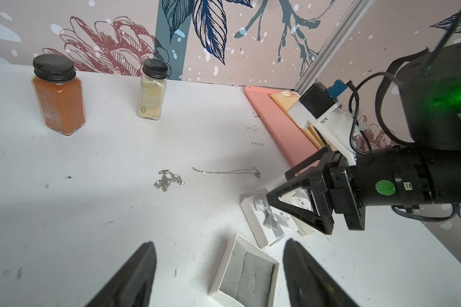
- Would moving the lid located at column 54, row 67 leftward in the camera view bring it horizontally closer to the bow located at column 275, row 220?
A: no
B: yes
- A
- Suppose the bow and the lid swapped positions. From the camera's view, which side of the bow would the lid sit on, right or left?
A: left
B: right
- B
